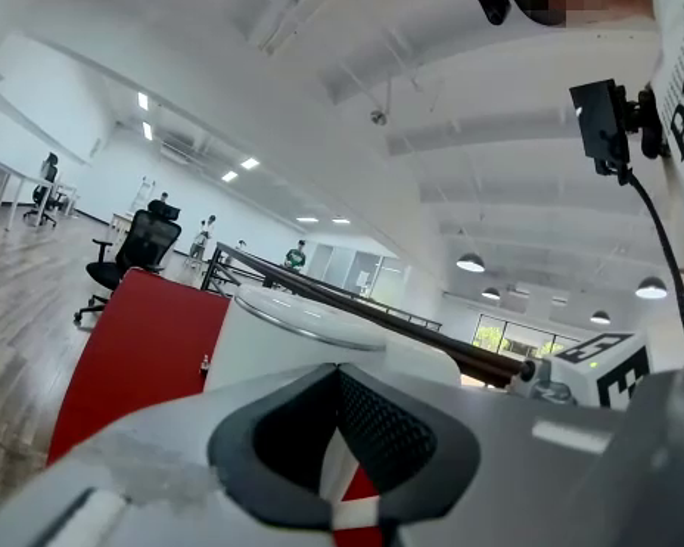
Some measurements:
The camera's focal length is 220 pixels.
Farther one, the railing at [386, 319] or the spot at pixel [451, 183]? The spot at pixel [451, 183]
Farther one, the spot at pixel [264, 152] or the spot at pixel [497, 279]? The spot at pixel [497, 279]
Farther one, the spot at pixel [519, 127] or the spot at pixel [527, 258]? The spot at pixel [527, 258]
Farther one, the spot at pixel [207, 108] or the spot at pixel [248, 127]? The spot at pixel [248, 127]
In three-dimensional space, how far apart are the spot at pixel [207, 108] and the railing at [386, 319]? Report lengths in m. 2.56m
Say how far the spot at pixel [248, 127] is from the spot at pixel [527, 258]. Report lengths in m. 6.18m
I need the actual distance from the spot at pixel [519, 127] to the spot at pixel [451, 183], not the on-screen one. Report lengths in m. 1.82m
